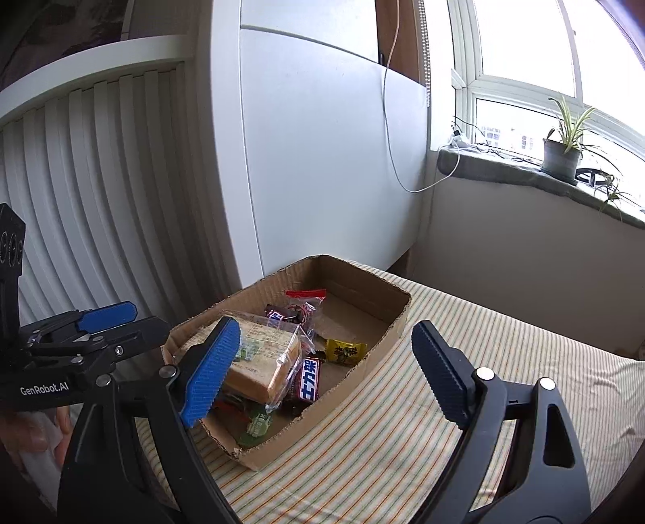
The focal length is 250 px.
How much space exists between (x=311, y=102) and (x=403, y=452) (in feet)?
1.384

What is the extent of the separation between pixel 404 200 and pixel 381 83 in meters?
0.322

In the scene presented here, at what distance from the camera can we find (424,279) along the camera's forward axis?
0.855 meters

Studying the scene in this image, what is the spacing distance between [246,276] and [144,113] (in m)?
0.273

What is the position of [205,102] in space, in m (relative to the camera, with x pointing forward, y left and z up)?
(0.194, 0.119, 0.153)

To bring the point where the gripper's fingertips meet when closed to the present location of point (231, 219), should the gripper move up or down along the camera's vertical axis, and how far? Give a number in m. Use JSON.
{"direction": "up", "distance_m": 0.075}

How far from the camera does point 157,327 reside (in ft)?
0.414

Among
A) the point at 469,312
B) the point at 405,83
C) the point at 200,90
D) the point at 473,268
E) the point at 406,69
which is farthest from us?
the point at 473,268

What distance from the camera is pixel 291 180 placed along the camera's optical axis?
31.7 cm

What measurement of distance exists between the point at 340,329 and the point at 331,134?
0.925 ft

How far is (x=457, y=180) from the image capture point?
2.113 ft

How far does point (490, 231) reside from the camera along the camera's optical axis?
622 mm

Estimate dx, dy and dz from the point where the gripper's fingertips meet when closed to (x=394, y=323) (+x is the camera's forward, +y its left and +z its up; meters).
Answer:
(0.112, -0.071, -0.034)

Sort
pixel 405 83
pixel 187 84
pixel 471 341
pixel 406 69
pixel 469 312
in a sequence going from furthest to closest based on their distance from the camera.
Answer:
pixel 406 69, pixel 405 83, pixel 469 312, pixel 471 341, pixel 187 84

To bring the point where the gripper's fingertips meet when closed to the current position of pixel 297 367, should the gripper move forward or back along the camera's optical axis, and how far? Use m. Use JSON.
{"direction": "forward", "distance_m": 0.088}

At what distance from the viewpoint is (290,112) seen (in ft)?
0.908

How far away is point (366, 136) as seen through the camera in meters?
0.416

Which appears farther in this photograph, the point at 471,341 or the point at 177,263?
the point at 177,263

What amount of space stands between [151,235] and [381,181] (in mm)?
447

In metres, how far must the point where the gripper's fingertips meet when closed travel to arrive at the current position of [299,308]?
0.181

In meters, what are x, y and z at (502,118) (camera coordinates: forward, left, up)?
(0.959, -0.993, 0.760)

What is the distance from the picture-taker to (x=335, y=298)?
369 mm

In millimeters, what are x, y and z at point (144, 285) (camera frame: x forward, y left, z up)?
(311, 278, -48)

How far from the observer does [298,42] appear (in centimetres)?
23.6

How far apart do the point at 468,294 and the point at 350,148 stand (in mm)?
650

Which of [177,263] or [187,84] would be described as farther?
[177,263]
